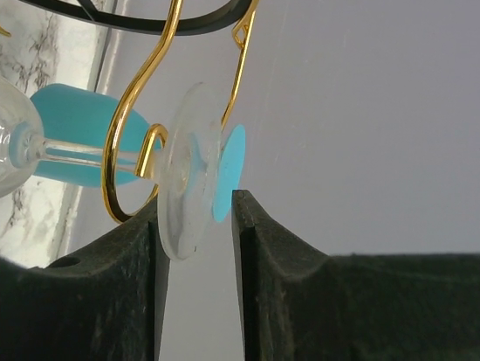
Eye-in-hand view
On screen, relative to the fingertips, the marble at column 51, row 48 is higher.
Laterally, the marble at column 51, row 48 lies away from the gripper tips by 18.4 cm left.
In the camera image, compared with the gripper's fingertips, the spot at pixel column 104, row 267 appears lower.
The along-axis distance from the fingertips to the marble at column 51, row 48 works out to 27.0 cm.
